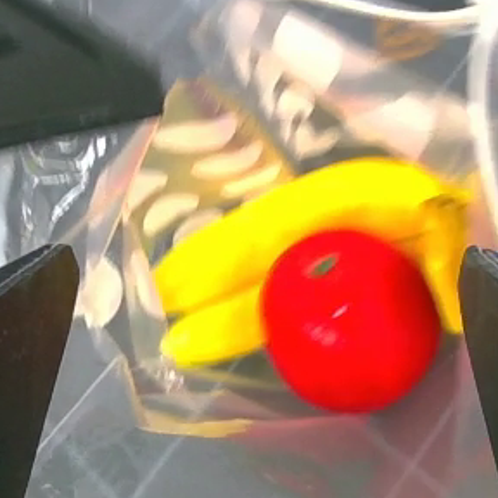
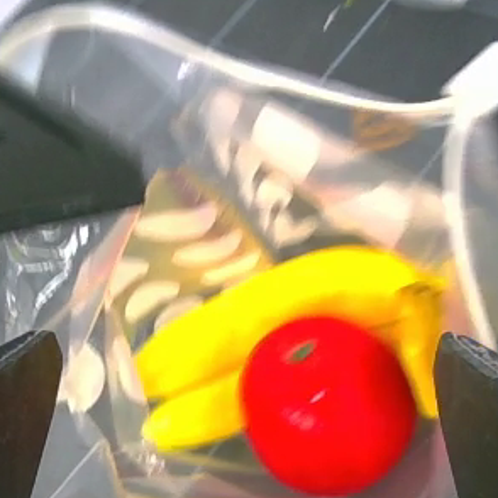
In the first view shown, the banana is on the right.
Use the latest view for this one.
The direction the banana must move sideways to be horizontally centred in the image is left.
